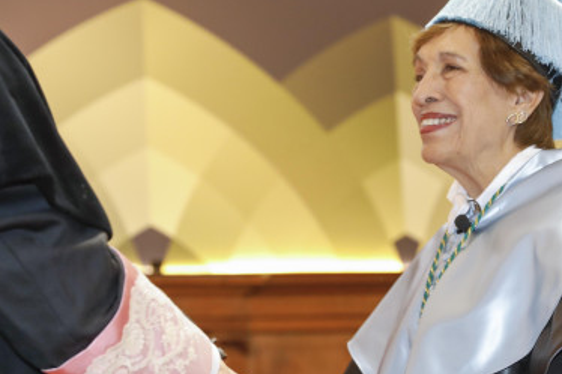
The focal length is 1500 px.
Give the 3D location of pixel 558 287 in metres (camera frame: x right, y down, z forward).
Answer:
(0.45, 0.16, 2.42)

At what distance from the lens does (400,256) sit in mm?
8278

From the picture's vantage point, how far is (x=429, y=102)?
9.43 ft

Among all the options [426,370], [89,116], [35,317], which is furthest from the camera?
[89,116]

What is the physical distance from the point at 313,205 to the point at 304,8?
1117mm

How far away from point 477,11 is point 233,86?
5397 millimetres

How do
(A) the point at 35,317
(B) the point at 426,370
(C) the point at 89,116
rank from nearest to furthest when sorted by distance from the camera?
(A) the point at 35,317 → (B) the point at 426,370 → (C) the point at 89,116

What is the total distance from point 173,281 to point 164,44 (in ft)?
4.32

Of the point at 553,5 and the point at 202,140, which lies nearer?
the point at 553,5

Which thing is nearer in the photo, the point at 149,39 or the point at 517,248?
the point at 517,248

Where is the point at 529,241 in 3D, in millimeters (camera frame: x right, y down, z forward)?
(426, 93, 2556)

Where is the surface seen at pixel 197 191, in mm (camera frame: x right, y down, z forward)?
(-448, 24, 8040)

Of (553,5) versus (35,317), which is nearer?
(35,317)

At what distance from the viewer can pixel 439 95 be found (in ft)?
9.42

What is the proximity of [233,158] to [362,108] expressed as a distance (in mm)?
819

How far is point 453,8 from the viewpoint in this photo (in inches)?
114

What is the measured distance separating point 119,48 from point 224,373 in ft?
20.6

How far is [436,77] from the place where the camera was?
9.50ft

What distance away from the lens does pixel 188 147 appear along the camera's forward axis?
26.4 feet

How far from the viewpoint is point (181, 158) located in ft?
26.4

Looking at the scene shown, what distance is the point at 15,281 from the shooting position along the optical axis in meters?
1.68

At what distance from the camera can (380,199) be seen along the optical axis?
27.3 ft

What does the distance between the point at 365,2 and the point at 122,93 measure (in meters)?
1.52
